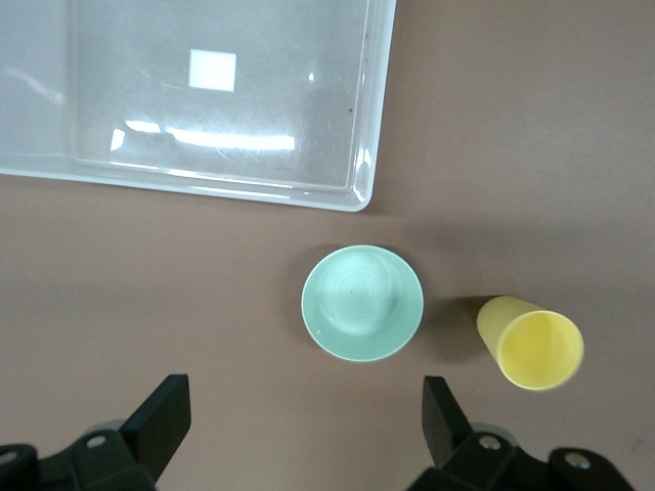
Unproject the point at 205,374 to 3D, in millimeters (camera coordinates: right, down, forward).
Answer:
(-143, 142, 449)

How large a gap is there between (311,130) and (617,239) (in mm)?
346

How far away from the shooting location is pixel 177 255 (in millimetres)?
426

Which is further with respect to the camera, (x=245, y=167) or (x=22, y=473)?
(x=245, y=167)

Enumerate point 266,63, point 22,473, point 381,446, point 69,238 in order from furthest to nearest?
point 381,446 > point 69,238 > point 266,63 > point 22,473

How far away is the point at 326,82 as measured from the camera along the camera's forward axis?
1.295ft

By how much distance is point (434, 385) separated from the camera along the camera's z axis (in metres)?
0.138

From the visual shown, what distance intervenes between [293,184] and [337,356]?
183mm

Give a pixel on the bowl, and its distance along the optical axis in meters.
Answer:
[362, 304], 0.433 meters

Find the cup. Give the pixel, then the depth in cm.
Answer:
(532,343), 40.2 cm

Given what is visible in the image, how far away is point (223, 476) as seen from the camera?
18.52 inches

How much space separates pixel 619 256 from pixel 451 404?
1.336ft

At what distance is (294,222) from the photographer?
420 millimetres

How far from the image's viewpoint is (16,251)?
0.425 meters

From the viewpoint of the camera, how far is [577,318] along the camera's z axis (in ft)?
1.435

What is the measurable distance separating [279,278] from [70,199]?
0.775ft

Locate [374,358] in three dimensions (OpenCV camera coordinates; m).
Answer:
(0.044, 0.111, 0.403)

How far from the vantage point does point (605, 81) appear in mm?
395

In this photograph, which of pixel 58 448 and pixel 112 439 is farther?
pixel 58 448

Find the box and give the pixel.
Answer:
[362, 153]
